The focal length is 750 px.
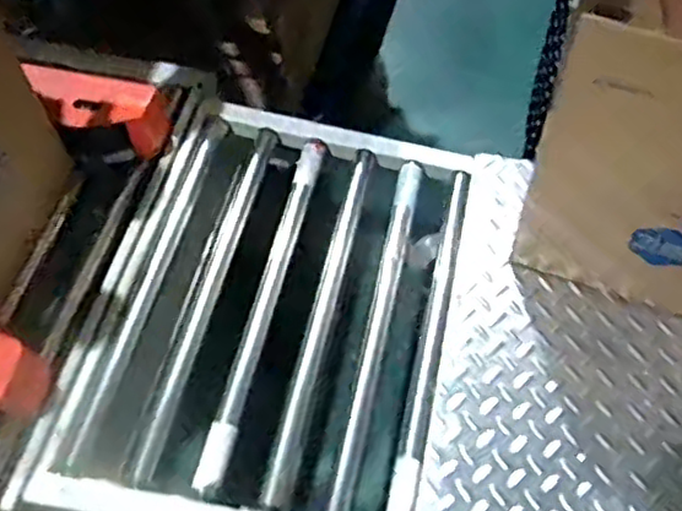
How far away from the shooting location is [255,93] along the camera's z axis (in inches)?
55.82

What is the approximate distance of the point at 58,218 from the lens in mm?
992

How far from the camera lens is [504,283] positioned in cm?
97.7

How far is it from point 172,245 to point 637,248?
23.78 inches

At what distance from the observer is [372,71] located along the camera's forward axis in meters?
1.695

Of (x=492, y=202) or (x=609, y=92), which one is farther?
(x=492, y=202)

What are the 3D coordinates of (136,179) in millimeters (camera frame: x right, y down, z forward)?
(-272, -104, 1061)

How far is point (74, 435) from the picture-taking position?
0.900m

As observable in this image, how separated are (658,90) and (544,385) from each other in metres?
0.417

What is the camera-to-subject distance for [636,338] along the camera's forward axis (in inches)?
36.60

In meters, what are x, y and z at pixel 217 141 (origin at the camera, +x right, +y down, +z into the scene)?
(-0.177, -0.168, 1.127)

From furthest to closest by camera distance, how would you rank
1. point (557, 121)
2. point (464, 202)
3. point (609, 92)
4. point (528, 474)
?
1. point (464, 202)
2. point (528, 474)
3. point (557, 121)
4. point (609, 92)

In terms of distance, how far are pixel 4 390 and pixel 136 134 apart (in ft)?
1.261

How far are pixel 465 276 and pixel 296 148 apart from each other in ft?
1.074

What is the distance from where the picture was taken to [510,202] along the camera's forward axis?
39.68 inches

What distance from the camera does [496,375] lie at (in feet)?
3.039

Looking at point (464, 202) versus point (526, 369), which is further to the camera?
point (464, 202)

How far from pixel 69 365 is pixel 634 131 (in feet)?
2.263

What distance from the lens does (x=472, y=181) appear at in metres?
1.072

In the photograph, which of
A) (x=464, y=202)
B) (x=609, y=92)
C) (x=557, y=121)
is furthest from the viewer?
(x=464, y=202)

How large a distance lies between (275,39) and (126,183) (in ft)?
1.418

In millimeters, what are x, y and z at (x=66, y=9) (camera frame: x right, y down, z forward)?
(-450, -411, 1309)

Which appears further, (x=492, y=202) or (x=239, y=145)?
(x=239, y=145)
